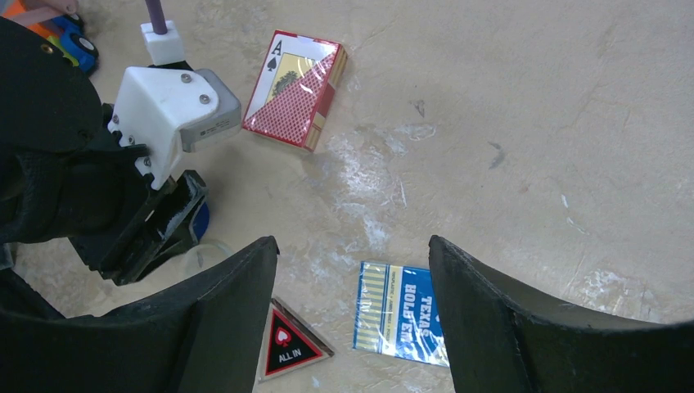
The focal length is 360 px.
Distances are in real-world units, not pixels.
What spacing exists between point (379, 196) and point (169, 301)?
0.219m

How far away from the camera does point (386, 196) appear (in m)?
0.286

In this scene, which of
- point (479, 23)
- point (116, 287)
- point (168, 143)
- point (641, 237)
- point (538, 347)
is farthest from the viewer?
point (116, 287)

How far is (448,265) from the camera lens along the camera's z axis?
121 mm

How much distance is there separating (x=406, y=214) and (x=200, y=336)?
0.218 meters

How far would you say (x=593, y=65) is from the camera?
25.0cm

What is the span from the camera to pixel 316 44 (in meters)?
0.292

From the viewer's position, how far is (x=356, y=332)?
262 millimetres

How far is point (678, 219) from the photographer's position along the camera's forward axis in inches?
8.95

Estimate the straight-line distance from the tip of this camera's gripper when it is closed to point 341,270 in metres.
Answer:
0.146

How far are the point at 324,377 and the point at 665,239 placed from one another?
0.861 ft

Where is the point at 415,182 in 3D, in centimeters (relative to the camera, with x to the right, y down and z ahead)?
(4.8, -1.5, 28.0)

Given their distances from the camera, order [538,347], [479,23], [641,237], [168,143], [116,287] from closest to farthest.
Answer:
1. [538,347]
2. [168,143]
3. [641,237]
4. [479,23]
5. [116,287]

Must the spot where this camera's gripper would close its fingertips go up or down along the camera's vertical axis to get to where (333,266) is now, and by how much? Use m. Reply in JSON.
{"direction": "down", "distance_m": 0.027}

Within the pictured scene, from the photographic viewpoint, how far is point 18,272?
0.404m

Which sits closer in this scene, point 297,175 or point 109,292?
point 297,175

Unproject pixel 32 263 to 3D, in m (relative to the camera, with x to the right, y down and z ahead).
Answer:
(-0.365, 0.070, 0.399)

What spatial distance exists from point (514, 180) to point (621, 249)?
8.1 centimetres

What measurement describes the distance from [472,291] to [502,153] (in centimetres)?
19.2

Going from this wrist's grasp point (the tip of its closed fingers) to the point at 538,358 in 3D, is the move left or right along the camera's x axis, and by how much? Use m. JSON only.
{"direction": "right", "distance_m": 0.035}

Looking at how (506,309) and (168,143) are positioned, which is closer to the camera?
(506,309)

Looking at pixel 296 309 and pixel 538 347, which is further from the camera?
pixel 296 309

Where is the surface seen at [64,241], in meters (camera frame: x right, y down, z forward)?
(-0.319, 0.045, 0.387)

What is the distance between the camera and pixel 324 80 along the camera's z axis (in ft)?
0.942

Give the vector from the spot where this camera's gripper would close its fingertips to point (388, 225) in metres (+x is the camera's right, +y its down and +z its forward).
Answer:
(0.029, -0.007, 0.135)

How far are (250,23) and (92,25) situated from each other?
0.214 metres

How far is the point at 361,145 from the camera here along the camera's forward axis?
29.6 cm
